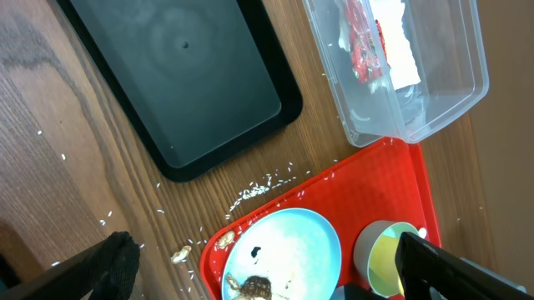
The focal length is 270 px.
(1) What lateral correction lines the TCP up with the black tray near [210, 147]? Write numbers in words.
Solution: left by seven centimetres
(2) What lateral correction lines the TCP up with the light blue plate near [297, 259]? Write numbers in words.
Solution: right by four centimetres
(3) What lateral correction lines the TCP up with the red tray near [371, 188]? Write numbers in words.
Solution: right by seventeen centimetres
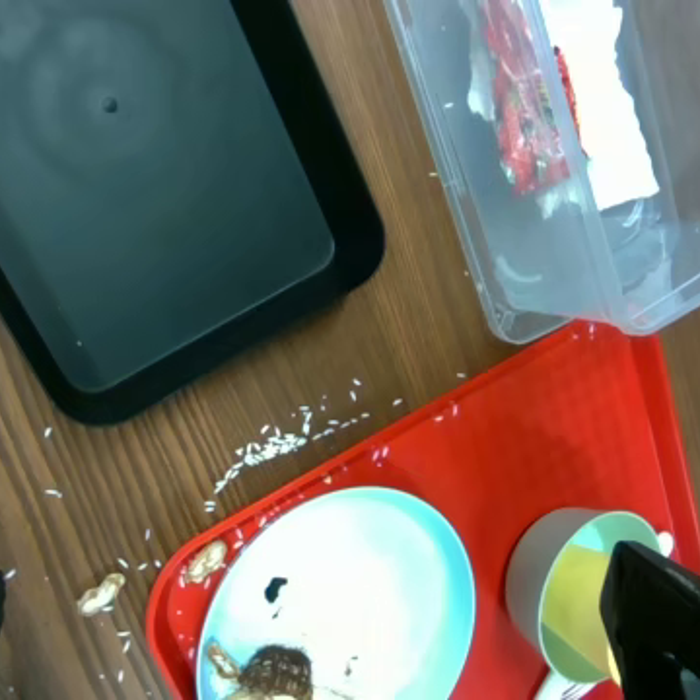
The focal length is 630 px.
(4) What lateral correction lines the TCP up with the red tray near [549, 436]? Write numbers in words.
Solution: right by eighteen centimetres
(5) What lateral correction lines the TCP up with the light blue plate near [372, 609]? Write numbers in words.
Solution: right by four centimetres
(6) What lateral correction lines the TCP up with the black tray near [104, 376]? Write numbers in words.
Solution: left by ten centimetres
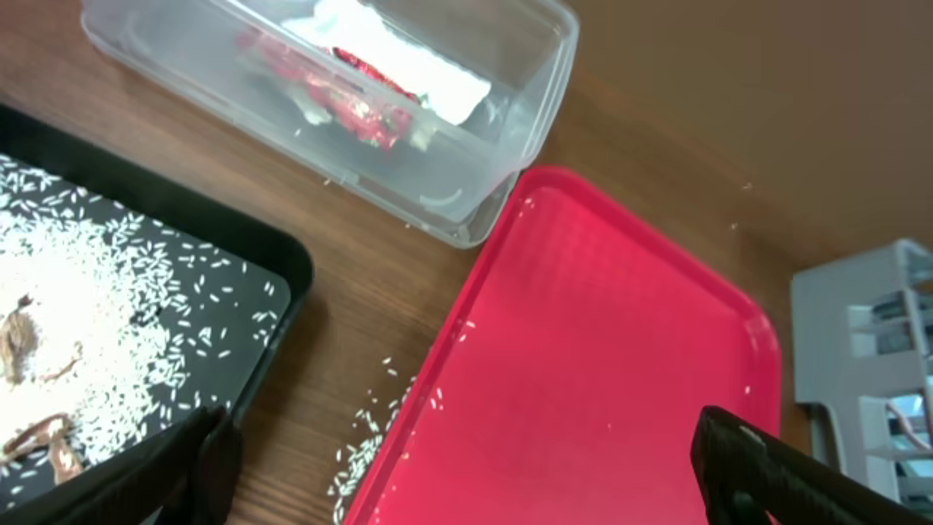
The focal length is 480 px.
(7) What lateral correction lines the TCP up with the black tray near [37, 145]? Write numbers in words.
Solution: left by twenty-four centimetres
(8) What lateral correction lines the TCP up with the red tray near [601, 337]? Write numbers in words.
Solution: right by eleven centimetres
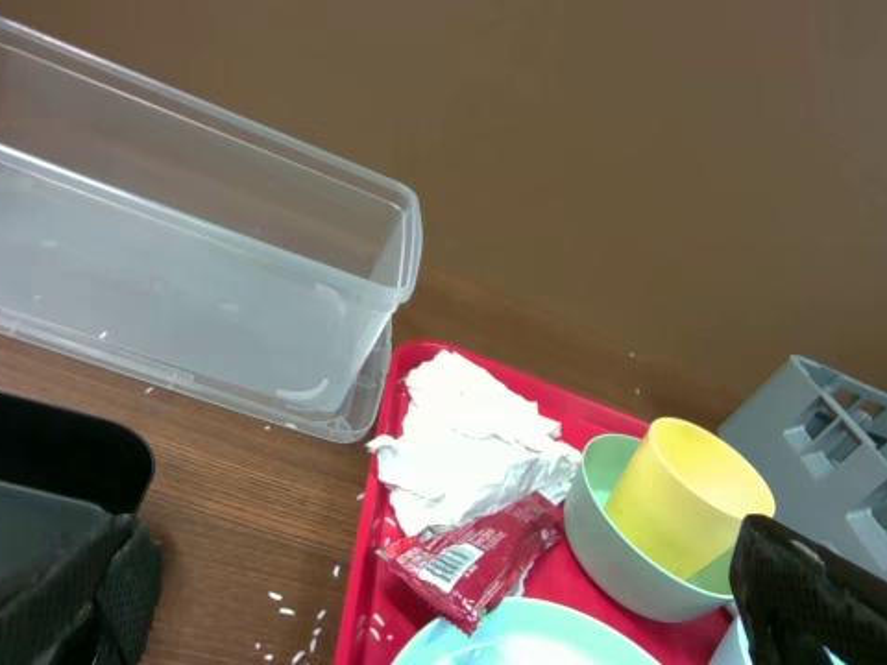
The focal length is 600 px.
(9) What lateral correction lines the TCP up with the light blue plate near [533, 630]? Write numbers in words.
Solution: right by four centimetres
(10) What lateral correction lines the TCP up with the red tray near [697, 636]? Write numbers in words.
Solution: right by fifteen centimetres
